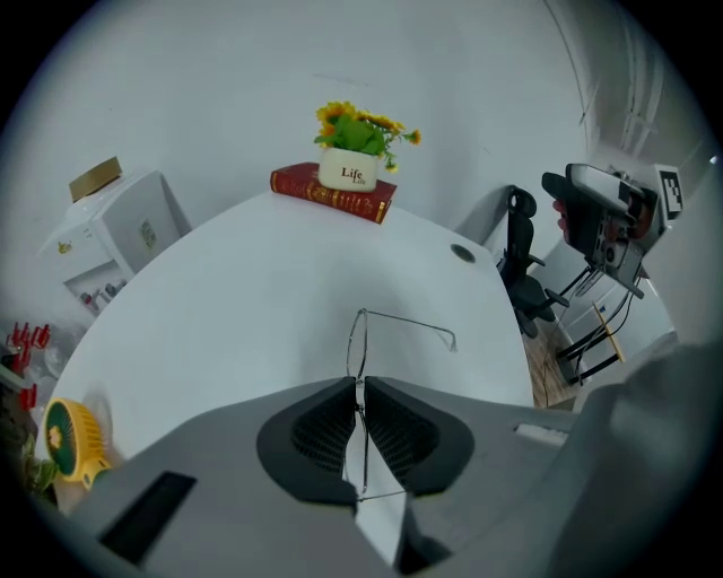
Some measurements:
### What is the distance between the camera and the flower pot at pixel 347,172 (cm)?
28.7cm

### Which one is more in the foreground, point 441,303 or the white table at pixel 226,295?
the white table at pixel 226,295

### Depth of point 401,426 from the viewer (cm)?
6.6cm

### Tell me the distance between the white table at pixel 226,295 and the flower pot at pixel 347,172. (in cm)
29.1cm

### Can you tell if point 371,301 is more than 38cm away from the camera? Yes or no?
no

